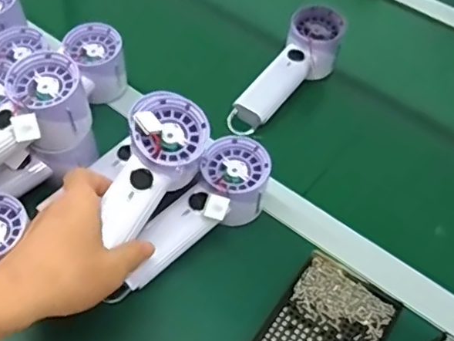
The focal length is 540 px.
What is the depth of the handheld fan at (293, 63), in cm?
63.9
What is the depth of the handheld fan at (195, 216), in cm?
49.3
